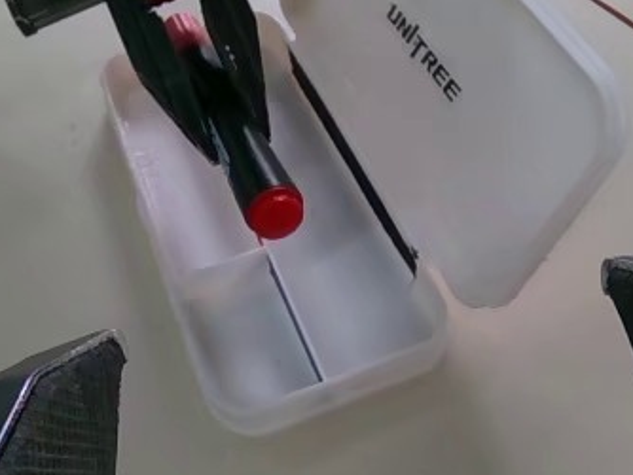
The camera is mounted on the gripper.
(1) the depth at the point at (124, 112)? Answer in centimeters. Number only.
Solution: 33.0
(2) how far the point at (65, 169) from the point at (410, 67)
Answer in centimeters. Number only.
Solution: 14.9
(3) If I drew a straight line from the point at (446, 252) to the point at (124, 112), how long would it be? Answer in centimeters. Number only.
Solution: 16.4
(4) Let me know whether the point at (586, 61) is farther from the camera than 11 centimeters. Yes or no?
Solution: yes
(5) What's the distance to the point at (127, 10) from the camera position? Answer in centimeters. Number only.
Solution: 23.9
(6) What is the distance between the camera and the point at (213, 33)? Answer in centimeters. Number only.
Solution: 24.8
(7) Which is nearer to the camera, would you say: the point at (410, 67) or the point at (65, 169)?
Solution: point at (410, 67)
(8) How far is the point at (446, 252) from where the picture was taken? Answer in centimeters. Number only.
Solution: 24.2
